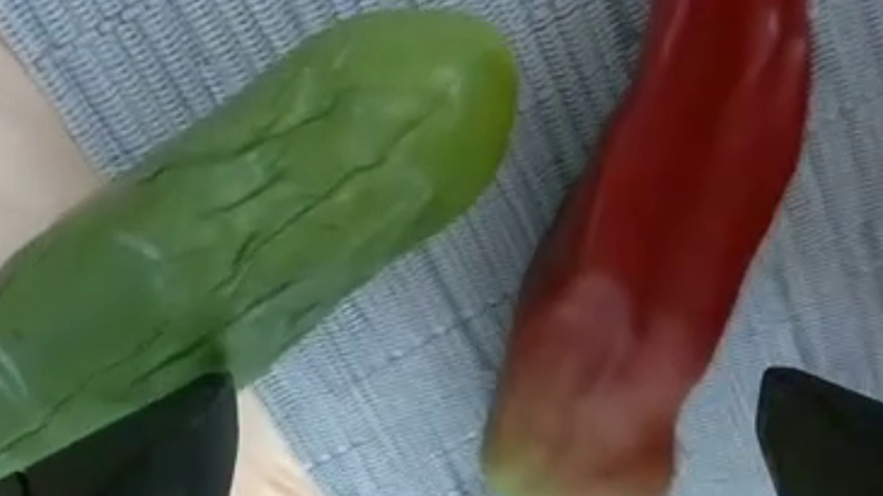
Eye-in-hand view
> Reading the picture as a north-up map, is the red pepper @ (673, 192) further south than the cucumber @ (168, 277)?
no
> If the red pepper @ (673, 192) were turned to face the cucumber @ (168, 277), would it be facing to the right or left in the photo?
left
> In the image, which direction should the cucumber @ (168, 277) be nudged to increase its distance from the red pepper @ (673, 192), left or right?
left
